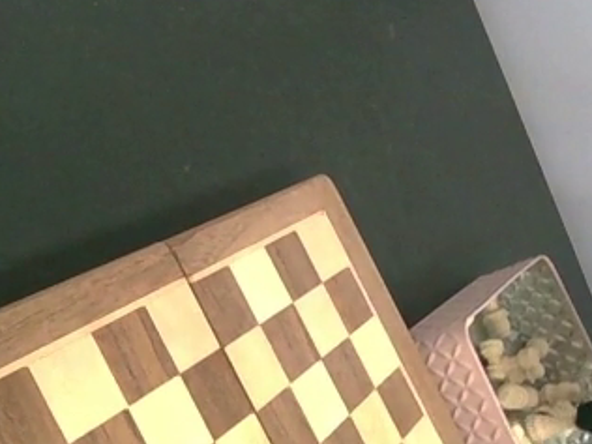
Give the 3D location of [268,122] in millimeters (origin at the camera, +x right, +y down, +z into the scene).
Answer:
(-17, -59, 449)

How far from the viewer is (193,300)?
307 millimetres

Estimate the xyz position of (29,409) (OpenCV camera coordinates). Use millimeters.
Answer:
(-88, 62, 231)

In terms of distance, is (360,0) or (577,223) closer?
(360,0)

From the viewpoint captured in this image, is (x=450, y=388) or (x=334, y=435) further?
(x=450, y=388)

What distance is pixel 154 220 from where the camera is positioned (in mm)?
345

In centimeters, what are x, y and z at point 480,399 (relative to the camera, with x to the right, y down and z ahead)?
(10.4, 10.1, 42.2)

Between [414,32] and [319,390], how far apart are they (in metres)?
0.421

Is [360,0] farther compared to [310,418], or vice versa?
[360,0]

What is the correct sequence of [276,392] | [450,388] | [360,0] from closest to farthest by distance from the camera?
[276,392]
[450,388]
[360,0]

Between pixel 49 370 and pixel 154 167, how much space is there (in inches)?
5.56

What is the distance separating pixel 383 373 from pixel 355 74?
25.1 centimetres

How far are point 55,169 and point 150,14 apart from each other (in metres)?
0.132

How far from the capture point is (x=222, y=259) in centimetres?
33.0

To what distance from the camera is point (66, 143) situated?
1.063ft

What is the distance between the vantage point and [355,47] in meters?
0.575

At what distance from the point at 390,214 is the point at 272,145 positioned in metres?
0.114

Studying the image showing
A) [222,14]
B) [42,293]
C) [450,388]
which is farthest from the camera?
[222,14]

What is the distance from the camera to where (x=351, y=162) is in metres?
0.504

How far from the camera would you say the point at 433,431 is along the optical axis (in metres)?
0.407

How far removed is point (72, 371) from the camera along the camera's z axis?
249 mm

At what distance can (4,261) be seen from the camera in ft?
0.902

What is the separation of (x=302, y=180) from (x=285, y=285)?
10.9 centimetres
